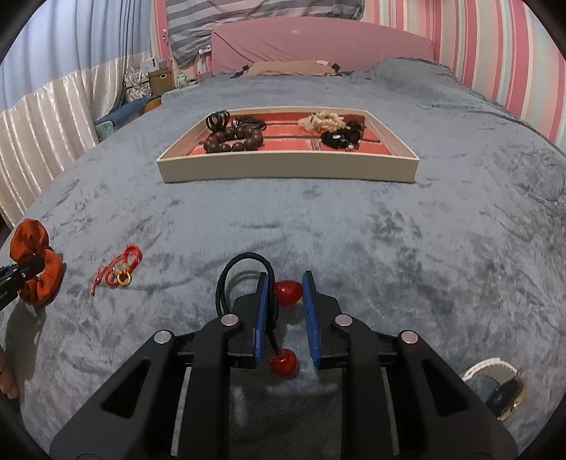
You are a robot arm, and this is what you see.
Quick one: depth of the point at (210,235)?
=> 18.7 centimeters.
Give me the range from the camera to the point at (362,228).
=> 18.8 centimeters.
I want to know how far the point at (239,71) is from the camera.
=> 151.4 centimeters.
